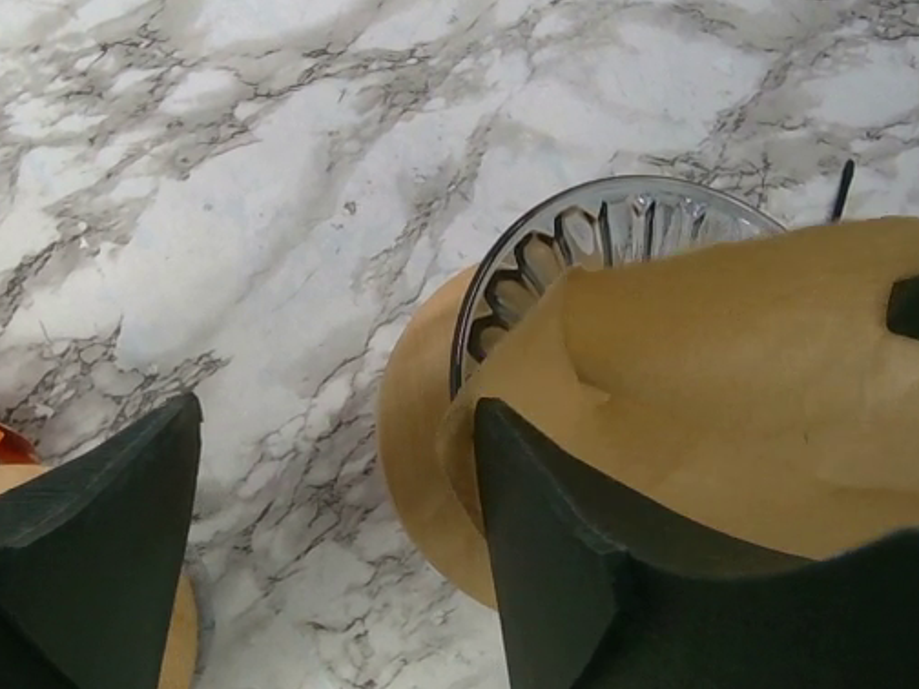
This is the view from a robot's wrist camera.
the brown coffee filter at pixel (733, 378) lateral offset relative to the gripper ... right by 85mm
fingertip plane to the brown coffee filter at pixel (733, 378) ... 7mm
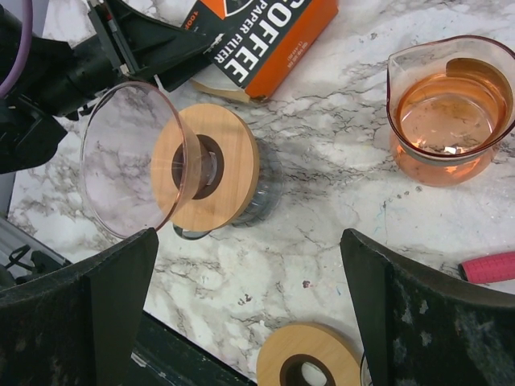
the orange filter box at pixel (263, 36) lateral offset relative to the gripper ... right by 11mm
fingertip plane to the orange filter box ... 260mm
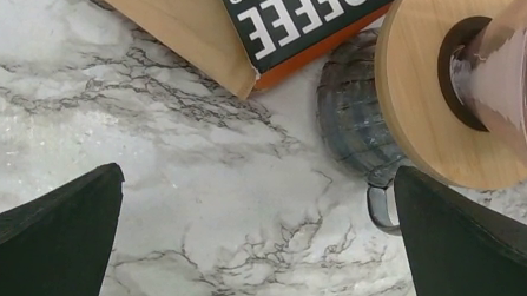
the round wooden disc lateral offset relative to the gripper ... right by 98mm
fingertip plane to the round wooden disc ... 52mm
